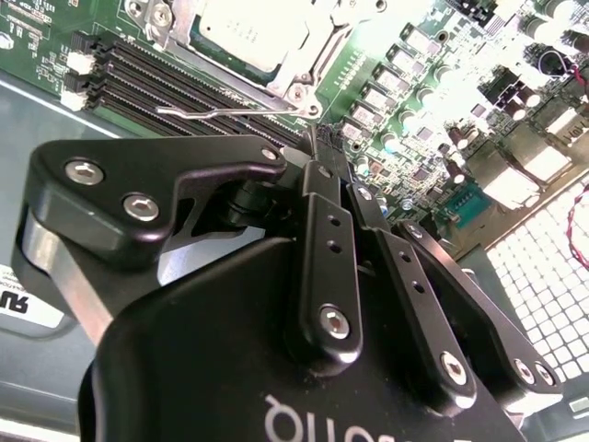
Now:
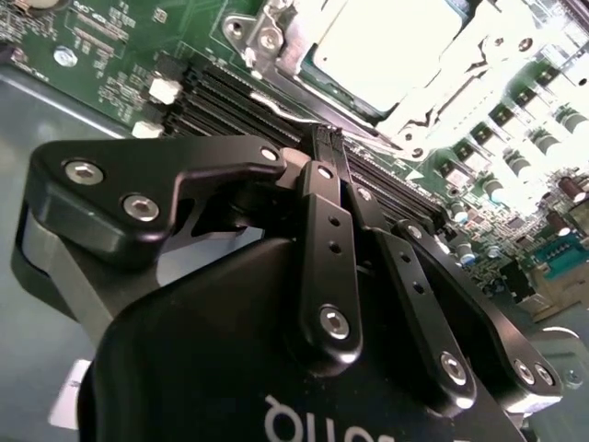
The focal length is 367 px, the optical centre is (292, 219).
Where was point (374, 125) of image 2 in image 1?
[265, 86]
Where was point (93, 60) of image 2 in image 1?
[27, 42]
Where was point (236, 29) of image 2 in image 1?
[137, 8]
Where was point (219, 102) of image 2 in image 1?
[134, 74]
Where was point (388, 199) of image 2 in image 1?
hidden
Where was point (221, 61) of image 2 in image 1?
[130, 37]
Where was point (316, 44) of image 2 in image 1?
[198, 16]
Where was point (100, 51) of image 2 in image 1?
[31, 34]
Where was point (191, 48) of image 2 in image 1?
[104, 27]
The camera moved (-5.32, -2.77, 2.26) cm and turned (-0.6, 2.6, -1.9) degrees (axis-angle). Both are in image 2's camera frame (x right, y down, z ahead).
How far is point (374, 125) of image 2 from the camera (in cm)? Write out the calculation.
In image 1: (265, 86)
Lens distortion: small
Corrected for the turn = (265, 86) rotated by (0.6, -2.6, 1.9) degrees = (253, 80)
Disparity in x = 253 − 374 = -121 px
Pixels from centre = 253 − 292 = -39 px
Depth = (focal length × move right − pixels from centre × move ahead) / disparity = (367 × (-5.32) − (-39) × 2.26) / (-121) = (-1952.44 − (-88.14)) / (-121) = -1864.3 / (-121) = 15.4 cm
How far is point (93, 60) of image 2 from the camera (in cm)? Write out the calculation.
In image 1: (27, 42)
Lens distortion: small
Corrected for the turn = (27, 42) rotated by (0.6, -2.6, 1.9) degrees = (6, 22)
Disparity in x = 6 − 93 = -87 px
Pixels from centre = 6 − 292 = -286 px
Depth = (focal length × move right − pixels from centre × move ahead) / disparity = (367 × (-5.32) − (-286) × 2.26) / (-87) = (-1952.44 − (-646.36)) / (-87) = -1306.08 / (-87) = 15.0 cm
